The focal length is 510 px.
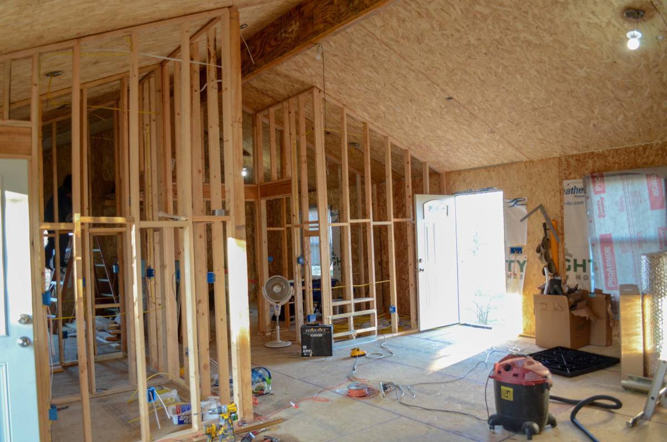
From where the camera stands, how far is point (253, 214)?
14.8 meters

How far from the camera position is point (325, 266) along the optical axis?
8094 mm

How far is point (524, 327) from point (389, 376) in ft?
10.5

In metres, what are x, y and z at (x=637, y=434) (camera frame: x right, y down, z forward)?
(2.64, 1.85, 4.45)

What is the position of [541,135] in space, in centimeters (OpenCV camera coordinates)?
(307, -126, 755)

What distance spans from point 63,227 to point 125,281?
9.03 ft

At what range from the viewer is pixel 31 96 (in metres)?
4.10

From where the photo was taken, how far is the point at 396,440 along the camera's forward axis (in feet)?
14.8

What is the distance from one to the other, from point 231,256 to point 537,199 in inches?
215

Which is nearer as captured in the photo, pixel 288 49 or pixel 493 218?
pixel 288 49

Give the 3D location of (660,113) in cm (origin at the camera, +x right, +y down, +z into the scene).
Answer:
(404, -133, 634)

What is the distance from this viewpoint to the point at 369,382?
245 inches

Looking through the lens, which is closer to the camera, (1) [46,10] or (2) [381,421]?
(1) [46,10]

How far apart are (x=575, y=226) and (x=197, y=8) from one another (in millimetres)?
6127

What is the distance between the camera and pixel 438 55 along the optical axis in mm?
6434

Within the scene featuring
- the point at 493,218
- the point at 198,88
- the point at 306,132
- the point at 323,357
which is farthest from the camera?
the point at 493,218

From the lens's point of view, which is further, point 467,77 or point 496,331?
point 496,331

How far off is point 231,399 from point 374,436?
1912 millimetres

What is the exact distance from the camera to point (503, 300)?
39.3ft

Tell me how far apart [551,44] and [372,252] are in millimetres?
4404

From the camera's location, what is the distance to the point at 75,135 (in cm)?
426

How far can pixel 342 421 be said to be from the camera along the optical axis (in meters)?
5.01

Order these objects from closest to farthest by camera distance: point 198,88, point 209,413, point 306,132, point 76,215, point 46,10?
point 46,10, point 76,215, point 209,413, point 198,88, point 306,132
